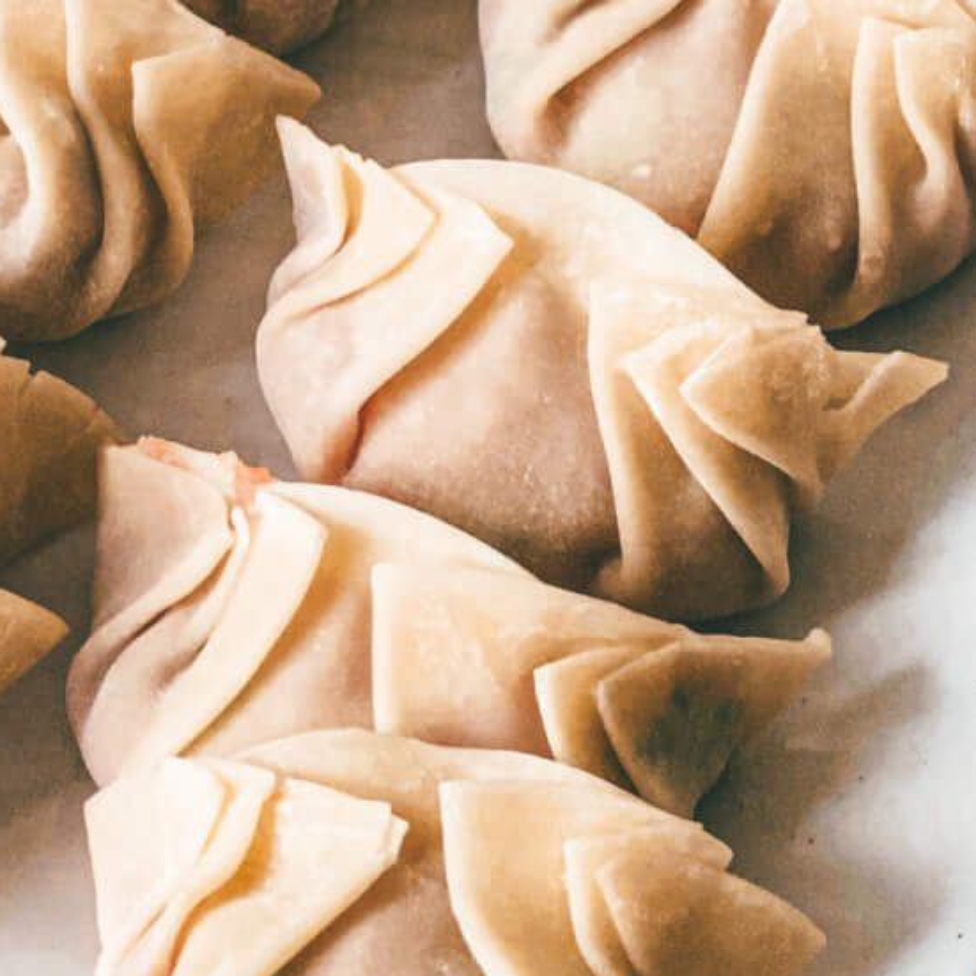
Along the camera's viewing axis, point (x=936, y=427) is 21 in out.
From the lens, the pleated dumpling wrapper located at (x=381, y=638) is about 19 in away.
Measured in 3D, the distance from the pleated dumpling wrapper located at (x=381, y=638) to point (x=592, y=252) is 2 in.
